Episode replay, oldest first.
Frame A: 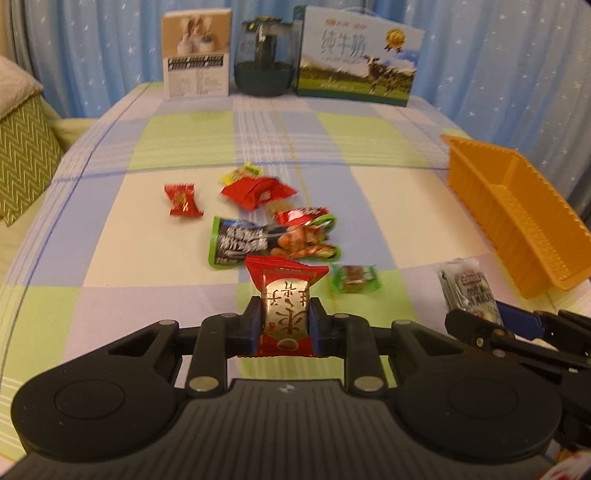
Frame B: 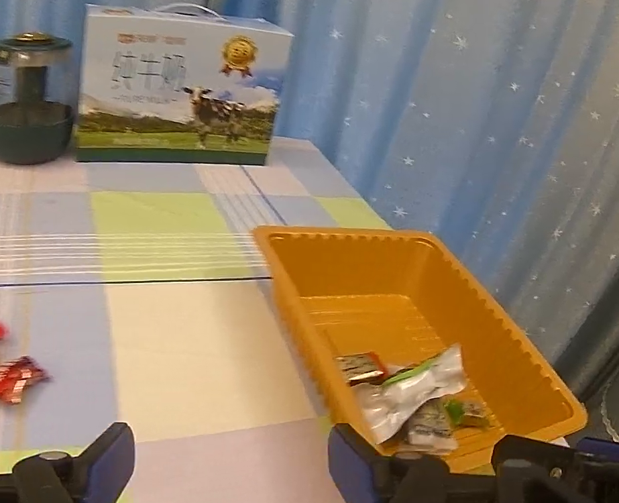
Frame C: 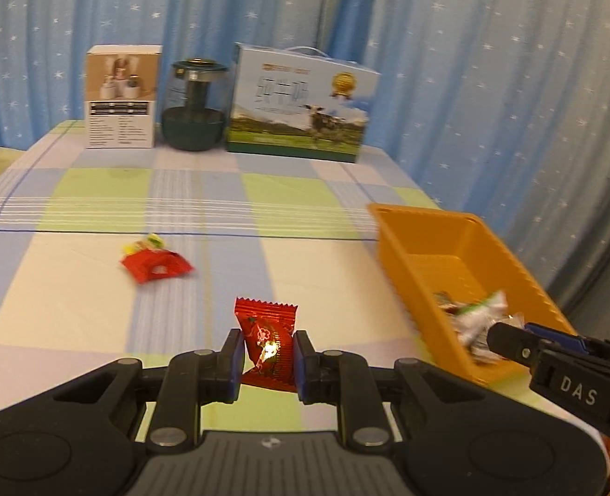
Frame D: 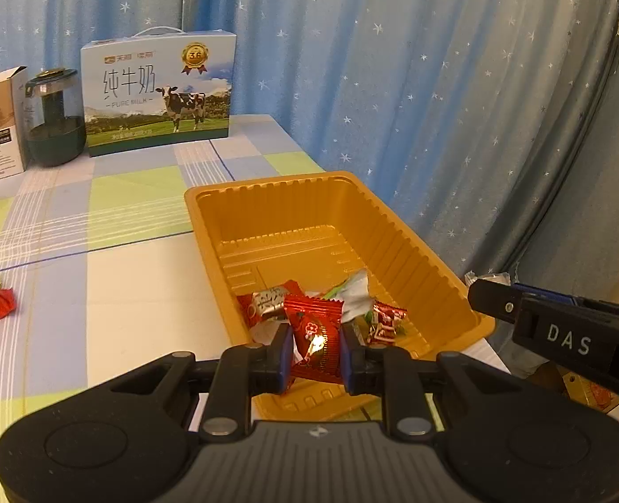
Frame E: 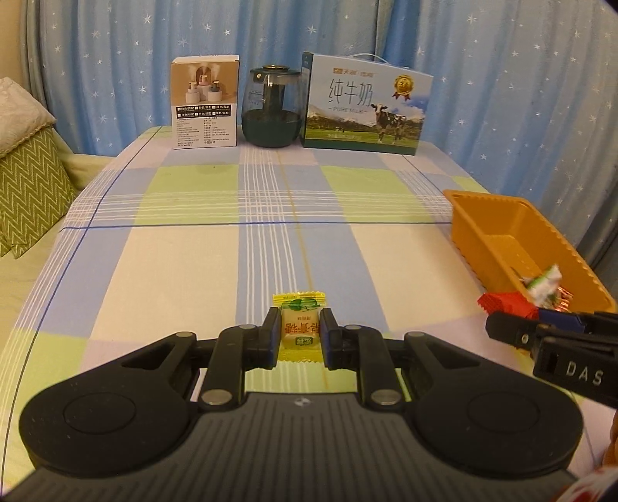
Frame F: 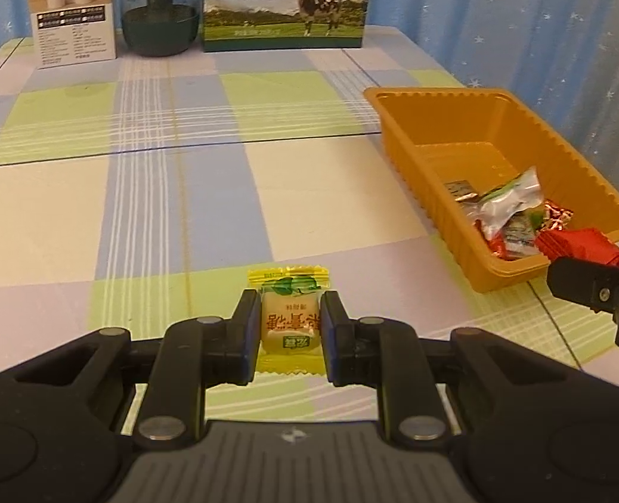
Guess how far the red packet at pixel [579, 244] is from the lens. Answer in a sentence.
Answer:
From the viewpoint of this photo, the red packet at pixel [579, 244] is 6.9 in away.
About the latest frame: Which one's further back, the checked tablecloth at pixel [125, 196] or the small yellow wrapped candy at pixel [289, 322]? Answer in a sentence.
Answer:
From the camera's viewpoint, the farther of the checked tablecloth at pixel [125, 196] and the small yellow wrapped candy at pixel [289, 322] is the checked tablecloth.
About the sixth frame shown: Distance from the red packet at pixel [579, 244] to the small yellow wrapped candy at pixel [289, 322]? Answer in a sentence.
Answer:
The estimated distance from the red packet at pixel [579, 244] to the small yellow wrapped candy at pixel [289, 322] is 5.3 in.
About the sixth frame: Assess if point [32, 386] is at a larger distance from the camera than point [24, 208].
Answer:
No.
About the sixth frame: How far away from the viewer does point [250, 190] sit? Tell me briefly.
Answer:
Measured from the camera, point [250, 190] is 16.7 in away.
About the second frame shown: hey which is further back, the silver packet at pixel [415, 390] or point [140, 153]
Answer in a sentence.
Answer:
Of the silver packet at pixel [415, 390] and point [140, 153], the more remote from the camera is point [140, 153].
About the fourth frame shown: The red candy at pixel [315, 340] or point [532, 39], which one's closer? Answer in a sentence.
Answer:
For point [532, 39] versus the red candy at pixel [315, 340], closer to the camera is the red candy at pixel [315, 340].
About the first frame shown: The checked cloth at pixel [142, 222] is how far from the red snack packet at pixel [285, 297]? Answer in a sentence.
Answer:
The direct distance between the red snack packet at pixel [285, 297] and the checked cloth at pixel [142, 222] works out to 7.8 in.
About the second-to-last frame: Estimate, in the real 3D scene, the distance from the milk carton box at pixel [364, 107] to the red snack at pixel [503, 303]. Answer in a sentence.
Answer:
From the milk carton box at pixel [364, 107] to the red snack at pixel [503, 303] it is 20.1 in.
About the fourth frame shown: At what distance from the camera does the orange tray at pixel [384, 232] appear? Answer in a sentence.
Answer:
The camera is separated from the orange tray at pixel [384, 232] by 14.4 in.
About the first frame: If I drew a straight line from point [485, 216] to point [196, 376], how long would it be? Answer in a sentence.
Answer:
The vector from point [485, 216] to point [196, 376] has a length of 14.2 in.
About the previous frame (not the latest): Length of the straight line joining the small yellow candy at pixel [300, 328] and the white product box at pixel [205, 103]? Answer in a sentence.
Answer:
The vector from the small yellow candy at pixel [300, 328] to the white product box at pixel [205, 103] has a length of 20.0 in.
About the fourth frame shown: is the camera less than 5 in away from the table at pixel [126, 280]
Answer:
No.
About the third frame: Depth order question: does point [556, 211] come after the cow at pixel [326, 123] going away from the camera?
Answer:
Yes.
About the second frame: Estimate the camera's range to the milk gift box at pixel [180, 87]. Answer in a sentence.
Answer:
The milk gift box at pixel [180, 87] sits 24.5 in from the camera.
